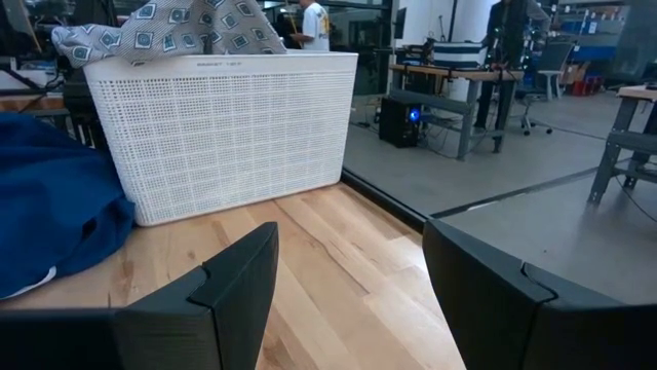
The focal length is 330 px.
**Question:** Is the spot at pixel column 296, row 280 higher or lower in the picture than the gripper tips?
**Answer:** lower

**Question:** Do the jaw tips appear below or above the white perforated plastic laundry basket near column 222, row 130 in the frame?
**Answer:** below

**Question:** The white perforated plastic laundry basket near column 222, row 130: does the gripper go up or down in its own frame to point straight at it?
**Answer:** down

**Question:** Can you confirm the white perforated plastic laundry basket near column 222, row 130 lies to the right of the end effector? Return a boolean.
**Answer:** false

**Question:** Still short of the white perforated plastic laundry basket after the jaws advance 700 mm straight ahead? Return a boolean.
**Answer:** false

